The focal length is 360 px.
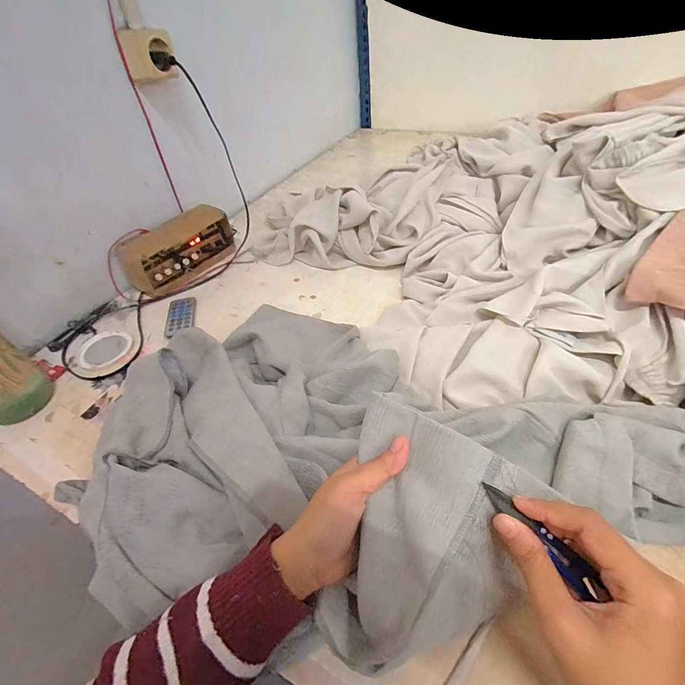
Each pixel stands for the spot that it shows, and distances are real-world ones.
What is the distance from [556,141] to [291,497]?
0.735 meters

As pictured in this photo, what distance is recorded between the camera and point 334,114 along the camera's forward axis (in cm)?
102.6

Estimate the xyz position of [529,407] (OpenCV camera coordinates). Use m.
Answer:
(0.162, 0.056, 0.312)

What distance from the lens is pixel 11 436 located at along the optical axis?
432mm

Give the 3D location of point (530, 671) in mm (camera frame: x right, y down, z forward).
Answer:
(131, 229, 252)

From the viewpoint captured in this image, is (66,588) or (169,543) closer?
(169,543)

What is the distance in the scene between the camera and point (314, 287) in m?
0.593

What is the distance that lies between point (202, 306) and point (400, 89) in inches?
37.05

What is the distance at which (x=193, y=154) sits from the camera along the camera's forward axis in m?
0.649

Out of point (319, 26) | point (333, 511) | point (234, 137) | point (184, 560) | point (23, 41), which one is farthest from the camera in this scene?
point (319, 26)

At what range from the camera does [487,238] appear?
0.566 meters

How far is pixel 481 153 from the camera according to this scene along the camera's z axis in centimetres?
65.1

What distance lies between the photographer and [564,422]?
1.061 ft

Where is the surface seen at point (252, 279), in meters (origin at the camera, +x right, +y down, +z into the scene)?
(-0.155, -0.109, 0.620)

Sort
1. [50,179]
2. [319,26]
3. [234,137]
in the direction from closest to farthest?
[50,179] → [234,137] → [319,26]

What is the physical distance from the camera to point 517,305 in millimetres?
437

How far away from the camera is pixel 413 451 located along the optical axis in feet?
0.843

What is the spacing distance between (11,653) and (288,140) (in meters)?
1.121

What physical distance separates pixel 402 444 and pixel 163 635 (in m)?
0.206

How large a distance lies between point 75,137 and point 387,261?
1.509ft

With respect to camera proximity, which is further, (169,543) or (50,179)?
(50,179)

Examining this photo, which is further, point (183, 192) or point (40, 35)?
point (183, 192)

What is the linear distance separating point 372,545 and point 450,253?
44.6 centimetres
